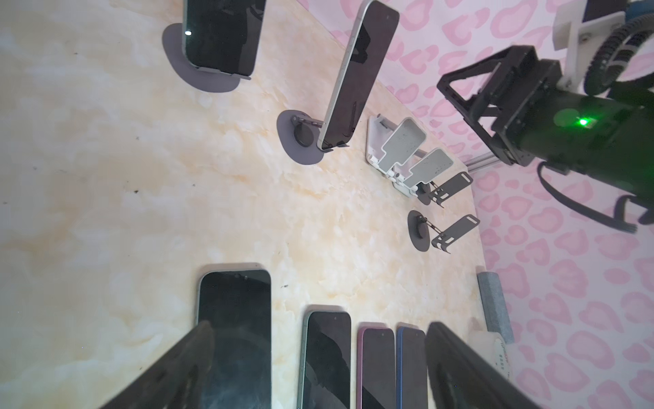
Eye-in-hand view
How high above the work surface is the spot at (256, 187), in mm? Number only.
0

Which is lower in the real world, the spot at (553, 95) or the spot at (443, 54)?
spot at (443, 54)

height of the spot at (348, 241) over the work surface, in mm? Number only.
0

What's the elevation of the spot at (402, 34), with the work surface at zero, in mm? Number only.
85

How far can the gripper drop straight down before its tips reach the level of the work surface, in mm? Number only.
162

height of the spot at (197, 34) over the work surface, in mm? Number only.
63

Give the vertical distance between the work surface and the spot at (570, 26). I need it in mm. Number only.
276

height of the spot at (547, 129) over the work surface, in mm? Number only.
238

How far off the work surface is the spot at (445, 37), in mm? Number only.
142

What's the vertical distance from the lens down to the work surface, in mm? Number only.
246

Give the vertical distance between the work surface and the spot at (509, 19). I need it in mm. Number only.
238

